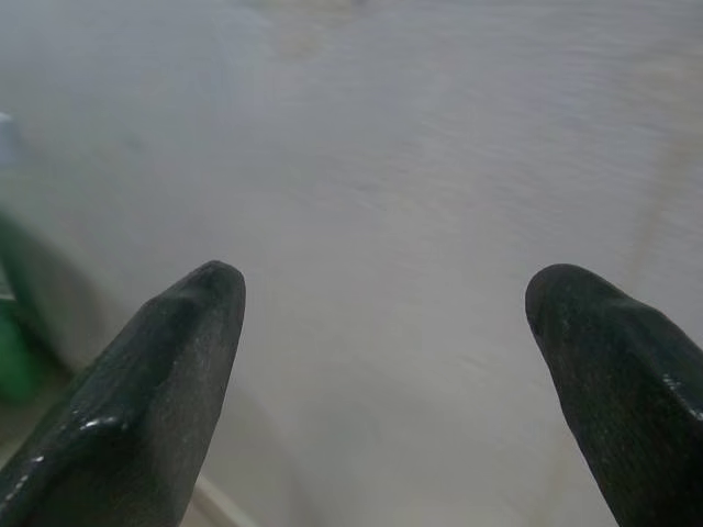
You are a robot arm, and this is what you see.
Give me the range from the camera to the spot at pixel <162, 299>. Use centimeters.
Maybe 7.6 centimeters.
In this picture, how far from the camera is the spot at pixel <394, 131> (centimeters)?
Somewhere near 26.0 centimeters.
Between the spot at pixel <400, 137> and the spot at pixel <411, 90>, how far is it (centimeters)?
Around 2.8 centimeters.
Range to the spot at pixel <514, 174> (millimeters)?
Its depth is about 231 millimeters.
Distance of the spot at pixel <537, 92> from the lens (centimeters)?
I'd say 20.9 centimeters.
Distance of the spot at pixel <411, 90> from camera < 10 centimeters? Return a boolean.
false
